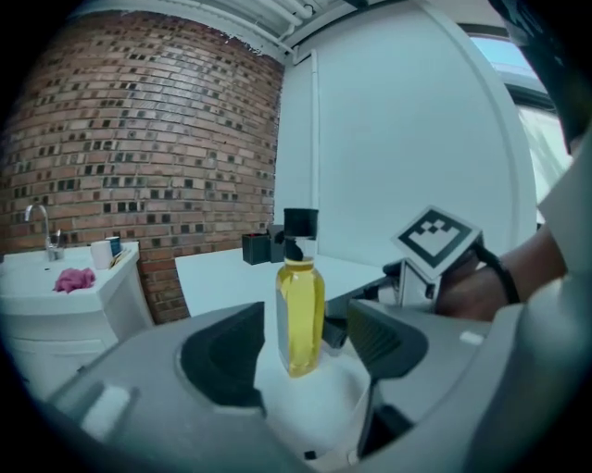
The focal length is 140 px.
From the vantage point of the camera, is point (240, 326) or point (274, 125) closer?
point (240, 326)

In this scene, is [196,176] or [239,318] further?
[196,176]

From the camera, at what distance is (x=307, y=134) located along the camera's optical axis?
73.1cm

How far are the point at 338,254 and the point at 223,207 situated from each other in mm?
684

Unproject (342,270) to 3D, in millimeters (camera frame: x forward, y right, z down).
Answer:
(499, 173, 129)

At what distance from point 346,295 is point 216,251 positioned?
2.630ft

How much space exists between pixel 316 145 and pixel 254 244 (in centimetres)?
61.2

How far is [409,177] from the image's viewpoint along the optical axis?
0.425 metres

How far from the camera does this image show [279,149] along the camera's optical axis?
907mm

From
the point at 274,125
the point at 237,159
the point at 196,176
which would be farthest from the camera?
the point at 274,125

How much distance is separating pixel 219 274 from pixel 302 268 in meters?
0.421

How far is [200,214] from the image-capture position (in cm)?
66.8

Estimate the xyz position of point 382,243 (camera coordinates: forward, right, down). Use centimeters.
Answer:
(52.3, 35.9, 3.2)

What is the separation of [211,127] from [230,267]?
2.562 ft

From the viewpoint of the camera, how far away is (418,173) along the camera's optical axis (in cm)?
39.8

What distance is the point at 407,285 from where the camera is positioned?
0.090 meters

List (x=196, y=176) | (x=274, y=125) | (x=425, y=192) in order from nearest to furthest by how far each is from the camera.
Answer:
(x=425, y=192)
(x=196, y=176)
(x=274, y=125)

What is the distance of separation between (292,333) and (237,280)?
1.116 ft

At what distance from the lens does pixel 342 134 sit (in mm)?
589

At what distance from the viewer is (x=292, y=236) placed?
119 millimetres

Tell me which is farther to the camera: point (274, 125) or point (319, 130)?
point (274, 125)

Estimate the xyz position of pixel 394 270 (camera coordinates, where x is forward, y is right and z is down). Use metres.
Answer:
(0.111, 0.091, 0.032)

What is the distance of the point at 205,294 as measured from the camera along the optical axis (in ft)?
1.013
